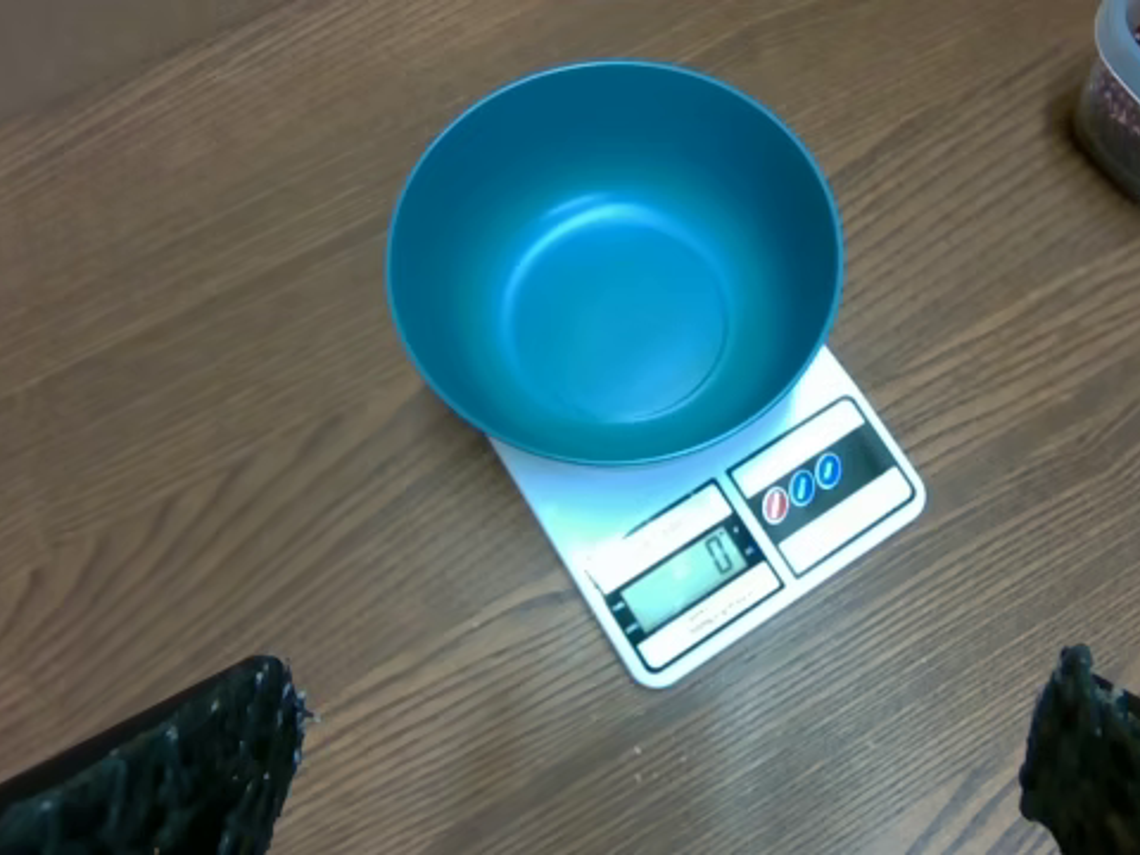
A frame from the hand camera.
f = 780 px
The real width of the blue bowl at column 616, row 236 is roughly 16.6 centimetres.
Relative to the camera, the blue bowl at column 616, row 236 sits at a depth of 35.4 centimetres.
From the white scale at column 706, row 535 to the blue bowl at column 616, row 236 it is 14.2 centimetres.
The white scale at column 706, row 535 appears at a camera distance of 33.1 centimetres.
